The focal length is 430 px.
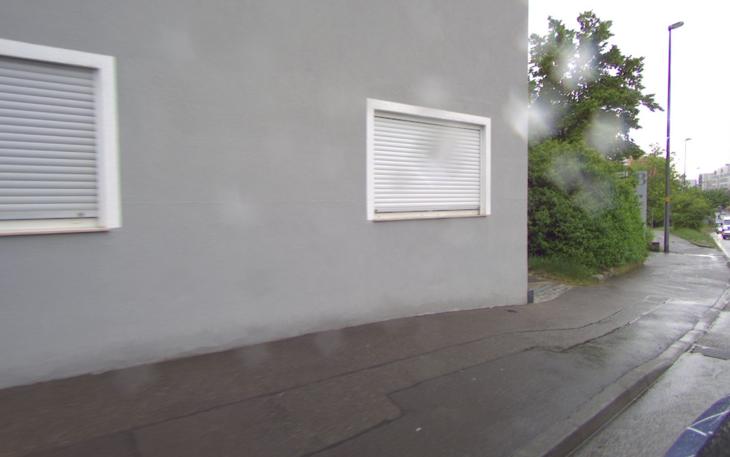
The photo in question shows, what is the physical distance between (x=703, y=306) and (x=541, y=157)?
5252 millimetres

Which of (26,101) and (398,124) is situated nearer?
(26,101)

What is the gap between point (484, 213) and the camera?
6.26 m

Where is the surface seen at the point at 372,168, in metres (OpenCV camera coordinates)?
(0.09, -0.68, 5.08)

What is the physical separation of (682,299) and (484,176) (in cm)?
482

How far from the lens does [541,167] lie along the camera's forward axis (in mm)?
11244

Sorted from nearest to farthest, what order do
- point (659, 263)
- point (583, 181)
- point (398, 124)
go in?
point (398, 124)
point (583, 181)
point (659, 263)

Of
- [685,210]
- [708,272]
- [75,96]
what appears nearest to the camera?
[75,96]

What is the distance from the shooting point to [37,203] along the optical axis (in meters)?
3.21

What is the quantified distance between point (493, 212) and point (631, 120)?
646 inches

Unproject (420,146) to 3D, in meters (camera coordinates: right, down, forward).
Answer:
(0.73, -1.03, 5.61)

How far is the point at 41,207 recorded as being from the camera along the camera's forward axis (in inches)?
127

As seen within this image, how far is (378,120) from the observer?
203 inches

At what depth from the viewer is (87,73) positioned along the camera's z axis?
3359 millimetres

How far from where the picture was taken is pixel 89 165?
3.41 m

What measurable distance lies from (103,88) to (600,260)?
10.4 m

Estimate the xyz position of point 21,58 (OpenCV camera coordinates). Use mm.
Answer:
(-2538, -1211, 3096)

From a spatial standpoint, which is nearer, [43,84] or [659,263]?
[43,84]

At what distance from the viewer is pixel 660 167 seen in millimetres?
78769

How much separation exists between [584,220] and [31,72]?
34.6 feet

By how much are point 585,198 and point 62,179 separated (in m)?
10.8

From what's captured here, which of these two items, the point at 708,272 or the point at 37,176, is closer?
the point at 37,176

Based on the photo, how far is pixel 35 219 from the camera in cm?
323
